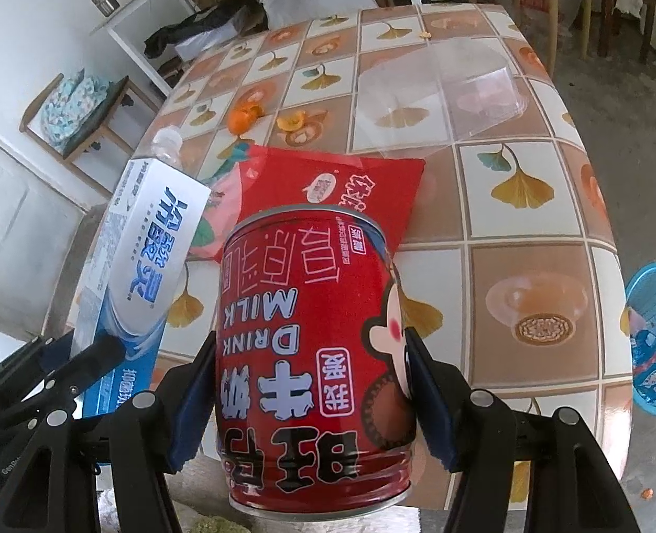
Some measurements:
the point at column 195, row 367 z-depth: 9.1 centimeters
the point at column 261, row 478 distance from lens: 6.9 centimeters
depth order the point at column 383, row 180 vs the point at column 570, row 357 - farther: The point at column 383, row 180
camera-nearest of the point at column 427, row 370 and the point at column 345, row 126: The point at column 427, row 370
the point at column 241, row 23 camera distance: 101.6 centimeters
the point at column 261, row 478–the point at column 195, row 367 distance: 4.0 centimeters
